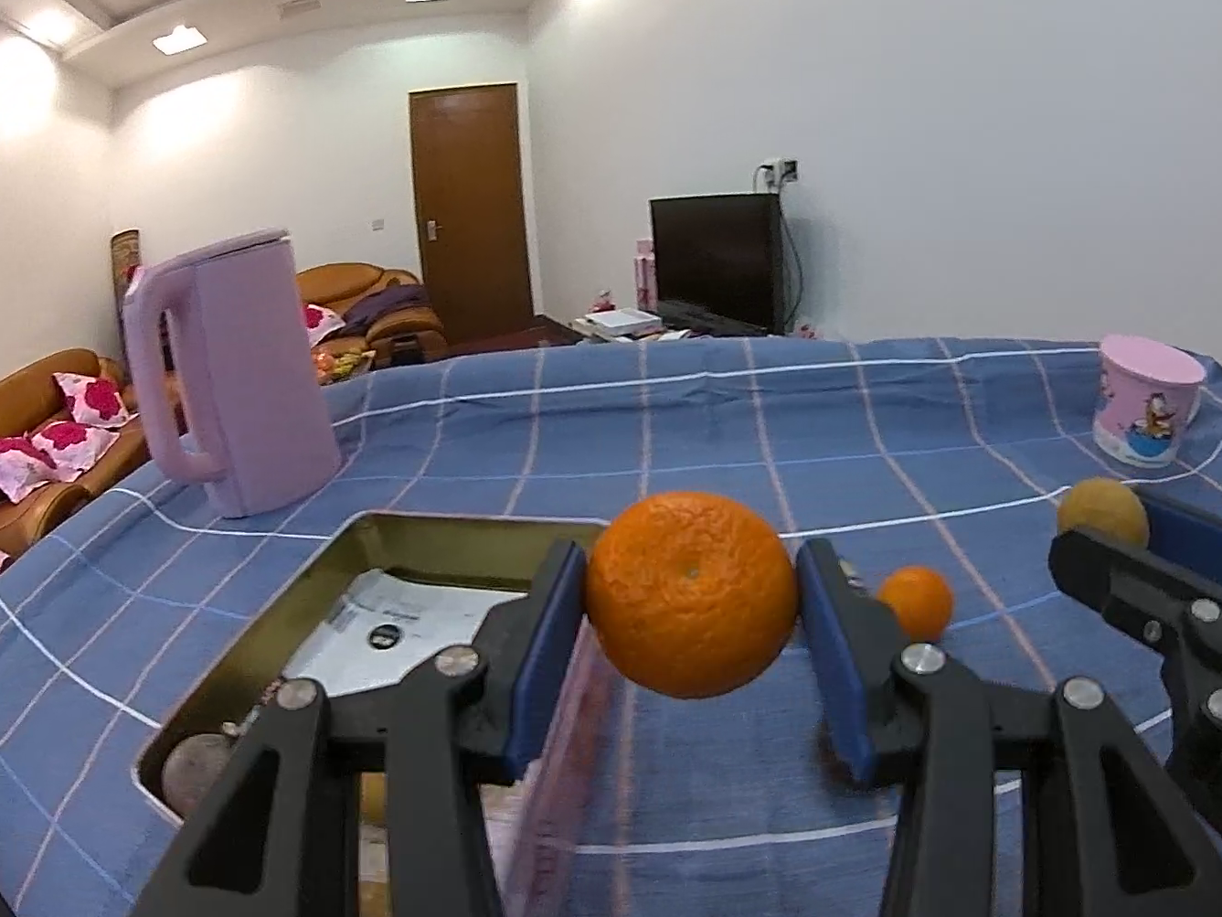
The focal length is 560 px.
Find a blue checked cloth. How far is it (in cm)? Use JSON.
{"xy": [723, 852], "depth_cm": 13.7}
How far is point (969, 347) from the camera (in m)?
0.456
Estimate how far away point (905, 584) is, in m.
0.216
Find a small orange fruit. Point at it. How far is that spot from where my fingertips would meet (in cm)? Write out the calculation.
Where the fingertips would meet: pixel (689, 557), depth ≈ 13.1 cm
Small orange fruit: pixel (693, 584), depth ≈ 10.3 cm
Forward = object depth − fingertip depth = 10.3 − 13.1 = -2.8 cm
Right of the fingertips ≈ 0.1 cm
Down from the fingertips ≈ -0.2 cm
Straight-line distance = √(forward² + right² + down²) = √((-2.8)² + 0.1² + (-0.2)²) = 2.8 cm
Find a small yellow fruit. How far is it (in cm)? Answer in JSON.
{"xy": [1104, 506], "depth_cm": 11.3}
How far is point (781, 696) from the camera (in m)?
0.202
